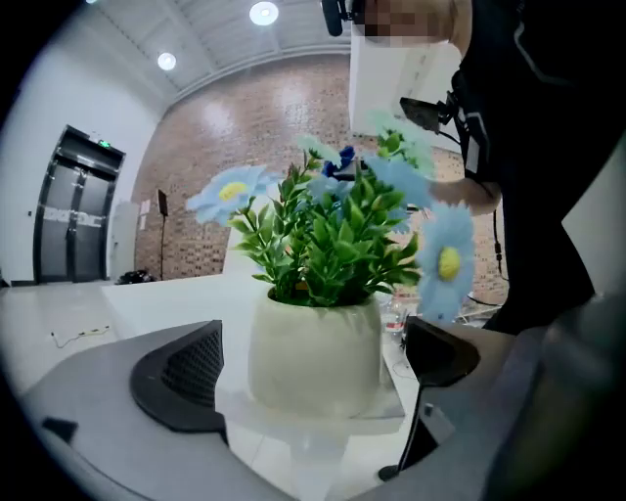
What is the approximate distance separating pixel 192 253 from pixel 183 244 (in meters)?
0.266

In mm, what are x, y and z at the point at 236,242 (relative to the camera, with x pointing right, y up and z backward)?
(-914, 87, -1572)

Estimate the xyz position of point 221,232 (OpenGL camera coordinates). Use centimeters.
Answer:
(-123.6, 22.7, -173.8)

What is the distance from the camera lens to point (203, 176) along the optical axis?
182.4 cm

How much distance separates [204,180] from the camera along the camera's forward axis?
1817 mm

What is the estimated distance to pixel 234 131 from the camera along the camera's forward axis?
182.0 cm

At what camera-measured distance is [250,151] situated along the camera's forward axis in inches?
69.36

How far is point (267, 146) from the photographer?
1.739 metres

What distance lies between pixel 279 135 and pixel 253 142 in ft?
1.271

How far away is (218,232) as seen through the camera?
174.2cm

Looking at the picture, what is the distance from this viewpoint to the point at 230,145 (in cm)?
180.8

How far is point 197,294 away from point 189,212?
2230 millimetres

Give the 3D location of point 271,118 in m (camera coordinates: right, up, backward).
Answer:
(-0.681, 1.992, -1.767)

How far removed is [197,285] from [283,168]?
1705 mm

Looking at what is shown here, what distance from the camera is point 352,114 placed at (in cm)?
138.5

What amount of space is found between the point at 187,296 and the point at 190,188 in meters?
2.461

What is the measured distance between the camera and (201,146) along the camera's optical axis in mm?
1875

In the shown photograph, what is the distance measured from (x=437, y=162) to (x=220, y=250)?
122.65 inches

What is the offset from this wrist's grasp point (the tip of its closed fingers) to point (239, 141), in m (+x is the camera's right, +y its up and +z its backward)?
(-1.172, 1.693, -1.685)
